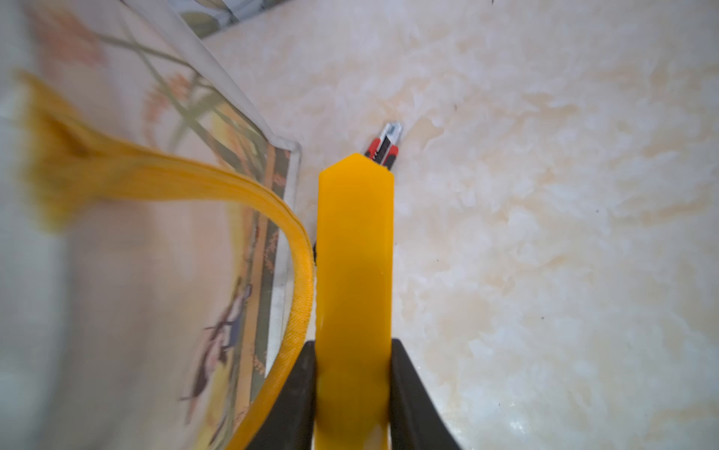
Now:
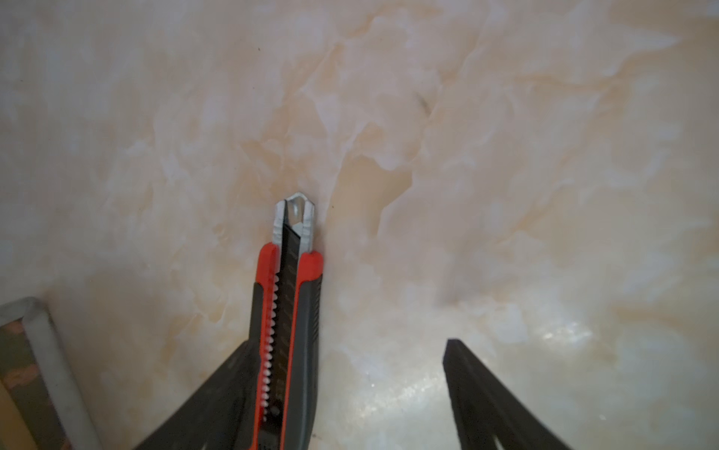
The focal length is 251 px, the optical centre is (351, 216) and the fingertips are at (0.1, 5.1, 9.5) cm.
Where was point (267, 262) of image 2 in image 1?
[374, 147]
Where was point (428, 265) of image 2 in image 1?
[441, 166]
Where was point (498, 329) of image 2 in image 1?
[464, 199]
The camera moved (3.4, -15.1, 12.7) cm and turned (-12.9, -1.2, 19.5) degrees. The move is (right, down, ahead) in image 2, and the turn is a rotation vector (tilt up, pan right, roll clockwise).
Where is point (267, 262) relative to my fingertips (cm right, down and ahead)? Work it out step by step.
Match in image 1: (374, 147)
Lens distortion: small
With the camera's turn undone = (374, 147) rotated by (12.9, 1.2, -19.5) degrees = (345, 77)
Parallax in y = 77 − 262 = -185 px
Pixels from centre = 77 − 216 = -139 px
Depth = (focal length × move down − pixels from centre × move ahead) ÷ parallax = (251 × (-15.1) − (-139) × 12.7) ÷ (-185) = (-3790.1 − (-1765.3)) ÷ (-185) = -2024.8 ÷ (-185) = 10.9 cm
Right of the camera = (x − centre x) × depth ÷ focal length = (267 − 351) × 10.9 ÷ 251 = -3.6 cm
Down from the camera = (y − centre y) × depth ÷ focal length = (262 − 216) × 10.9 ÷ 251 = 2.0 cm
Offset = (right, down, depth) − fingertips = (-3.6, 2.0, 10.9) − (0.1, 5.1, 9.5) = (-3.7, -3.1, 1.4) cm
Would the fingertips close on that exact spot? no
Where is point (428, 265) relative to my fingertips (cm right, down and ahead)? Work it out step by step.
Match in image 1: (441, 166)
Lens distortion: small
With the camera's turn undone = (441, 166) rotated by (12.9, 1.2, -19.5) degrees = (421, 72)
Parallax in y = 72 − 265 = -193 px
Pixels from centre = 72 − 216 = -144 px
Depth = (focal length × move down − pixels from centre × move ahead) ÷ parallax = (251 × (-15.1) − (-144) × 12.7) ÷ (-193) = (-3790.1 − (-1828.8)) ÷ (-193) = -1961.3 ÷ (-193) = 10.2 cm
Right of the camera = (x − centre x) × depth ÷ focal length = (428 − 351) × 10.2 ÷ 251 = 3.1 cm
Down from the camera = (y − centre y) × depth ÷ focal length = (265 − 216) × 10.2 ÷ 251 = 2.0 cm
Offset = (right, down, depth) − fingertips = (3.1, 2.0, 10.2) − (0.1, 5.1, 9.5) = (3.0, -3.1, 0.7) cm
Would the fingertips close on that exact spot? no
